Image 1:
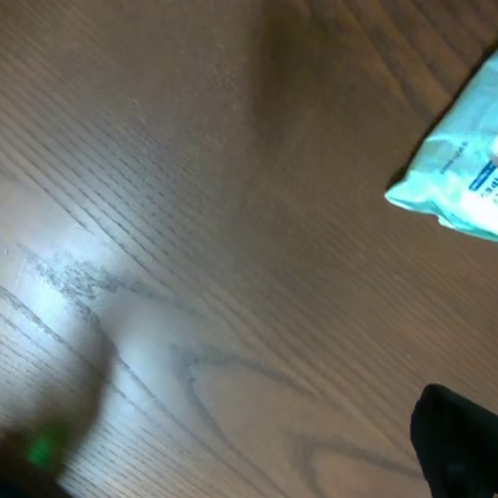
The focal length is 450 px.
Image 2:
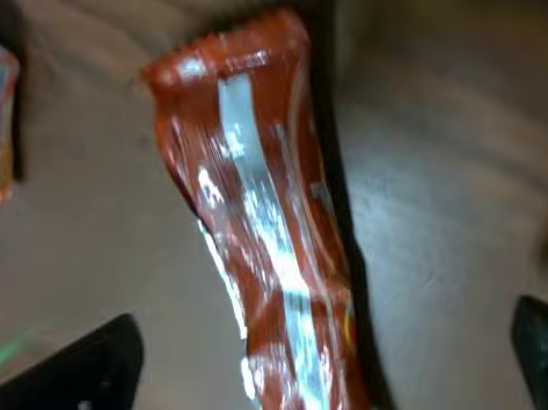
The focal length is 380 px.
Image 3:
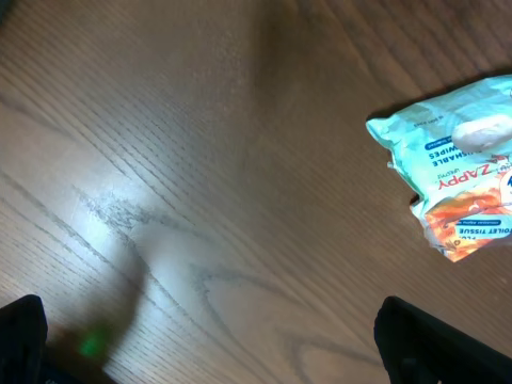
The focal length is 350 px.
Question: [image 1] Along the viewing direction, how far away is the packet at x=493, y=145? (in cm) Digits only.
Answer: 24.5

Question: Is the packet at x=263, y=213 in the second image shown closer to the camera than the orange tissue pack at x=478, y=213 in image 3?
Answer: yes

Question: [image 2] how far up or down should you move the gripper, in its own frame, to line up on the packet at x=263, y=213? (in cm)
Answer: up by 2.6

